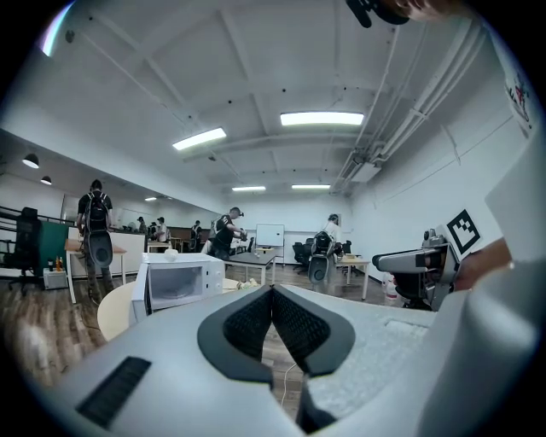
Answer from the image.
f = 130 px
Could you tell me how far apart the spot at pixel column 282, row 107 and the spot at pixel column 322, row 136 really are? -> approx. 1.22 m
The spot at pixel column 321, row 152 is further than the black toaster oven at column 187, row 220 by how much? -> black toaster oven not visible
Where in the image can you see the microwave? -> column 177, row 283
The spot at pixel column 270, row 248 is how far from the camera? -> approx. 5.30 m
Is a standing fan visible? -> nope
